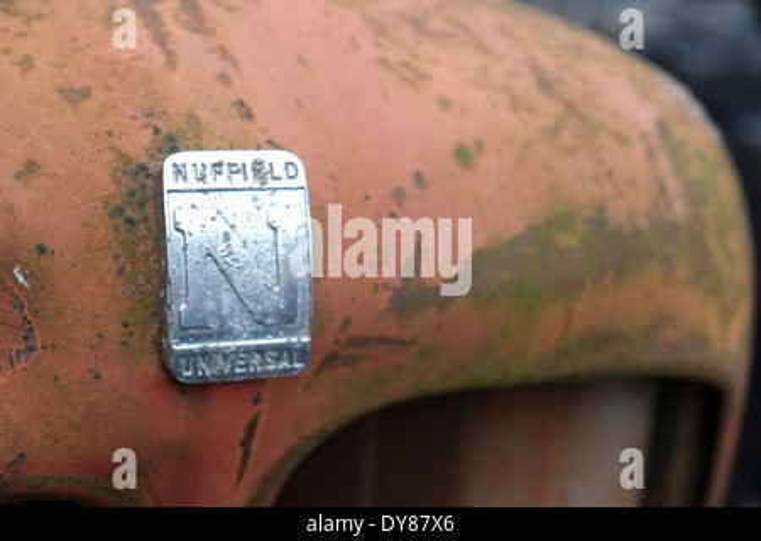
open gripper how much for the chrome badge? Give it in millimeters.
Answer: Around 53 millimetres.
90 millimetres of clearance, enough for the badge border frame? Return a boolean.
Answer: True
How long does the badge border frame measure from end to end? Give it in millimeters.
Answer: Around 84 millimetres.
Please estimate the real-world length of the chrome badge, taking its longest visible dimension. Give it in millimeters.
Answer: Around 82 millimetres.
